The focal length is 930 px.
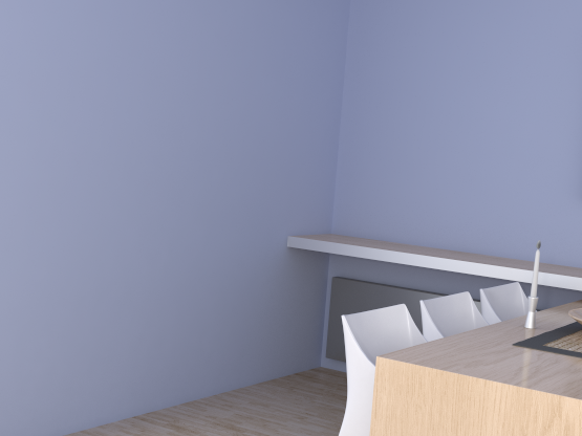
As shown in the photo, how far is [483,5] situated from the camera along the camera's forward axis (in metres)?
5.14

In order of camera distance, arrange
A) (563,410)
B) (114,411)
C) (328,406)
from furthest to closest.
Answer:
(328,406) → (114,411) → (563,410)

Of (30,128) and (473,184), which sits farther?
(473,184)

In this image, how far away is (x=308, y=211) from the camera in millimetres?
5522

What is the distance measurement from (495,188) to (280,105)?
1278 mm

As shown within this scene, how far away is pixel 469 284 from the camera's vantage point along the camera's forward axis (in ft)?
17.1

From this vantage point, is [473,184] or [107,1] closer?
[107,1]

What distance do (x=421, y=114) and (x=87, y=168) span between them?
2.11 m

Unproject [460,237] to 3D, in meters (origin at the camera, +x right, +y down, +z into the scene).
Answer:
(0.97, 0.11, 5.24)

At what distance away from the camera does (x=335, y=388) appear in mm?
5292

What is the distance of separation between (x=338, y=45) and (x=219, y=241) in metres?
1.50

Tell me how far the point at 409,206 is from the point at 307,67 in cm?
100

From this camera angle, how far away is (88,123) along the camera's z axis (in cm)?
408

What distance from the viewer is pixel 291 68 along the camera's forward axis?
523 cm

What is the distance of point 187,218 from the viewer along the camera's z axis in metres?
4.66

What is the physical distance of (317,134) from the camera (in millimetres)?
5507

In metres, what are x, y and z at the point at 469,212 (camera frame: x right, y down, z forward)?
(1.01, -0.03, 5.21)

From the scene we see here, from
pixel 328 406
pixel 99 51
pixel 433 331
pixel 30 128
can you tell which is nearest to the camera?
pixel 433 331

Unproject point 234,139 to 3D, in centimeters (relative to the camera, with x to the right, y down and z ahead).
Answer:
(-29, -41, 489)

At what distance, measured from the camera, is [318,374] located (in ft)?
18.4

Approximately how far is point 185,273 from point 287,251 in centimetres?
87

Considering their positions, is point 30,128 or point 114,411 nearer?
point 30,128

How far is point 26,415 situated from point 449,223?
2.54m
